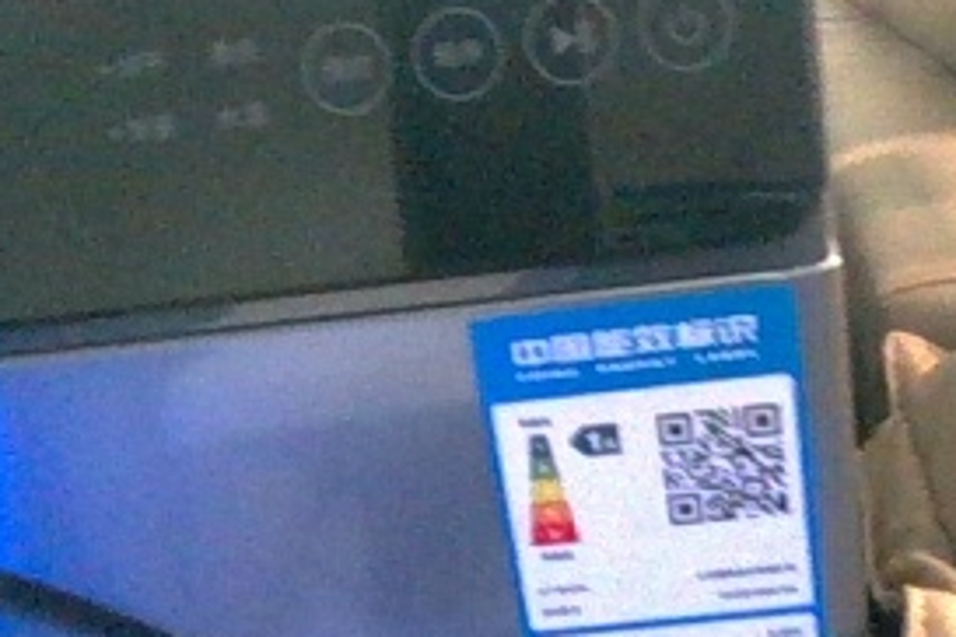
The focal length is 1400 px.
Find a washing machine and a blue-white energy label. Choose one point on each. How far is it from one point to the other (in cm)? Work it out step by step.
Washing machine: at (215, 544), depth ≈ 31.0 cm
Blue-white energy label: at (667, 579), depth ≈ 31.0 cm
Difference across the image ≈ 10.1 cm
Depth difference = 31.0 − 31.0 = 0.0 cm
Total distance = √(difference across the image² + depth difference²) = √(10.1² + 0.0²) = 10.1 cm
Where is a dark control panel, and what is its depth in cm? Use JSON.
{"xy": [145, 54], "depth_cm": 27.4}
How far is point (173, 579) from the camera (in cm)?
31.4
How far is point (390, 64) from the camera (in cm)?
27.4
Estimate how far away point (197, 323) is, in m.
0.293
